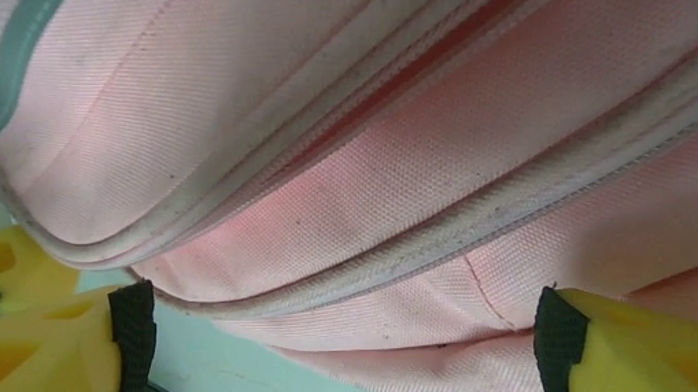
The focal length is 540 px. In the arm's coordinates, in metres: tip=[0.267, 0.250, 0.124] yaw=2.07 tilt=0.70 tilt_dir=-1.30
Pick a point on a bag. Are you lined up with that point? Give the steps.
Bag: at (362, 66)
Where the gripper would land if lowered straight down: (398, 271)
Error right in the picture ≈ -0.003 m
Error up in the picture ≈ 0.042 m
Picture right, in the arm's axes = (cos(yaw), sin(yaw)) = (cos(2.07), sin(2.07)) = (-0.479, 0.878)
Picture up, in the arm's axes = (-sin(yaw), cos(yaw)) = (-0.878, -0.479)
Move = error right · picture right + error up · picture up = -0.003 · (-0.479, 0.878) + 0.042 · (-0.878, -0.479) = (-0.035, -0.023) m
Target = tip + move = (0.267, 0.250) + (-0.035, -0.023) = (0.232, 0.227) m
Length of the move = √((-0.035)² + (-0.023)²) = 0.042 m
Lined up (within 0.02 m)? 0.042 ≥ 0.02, so no
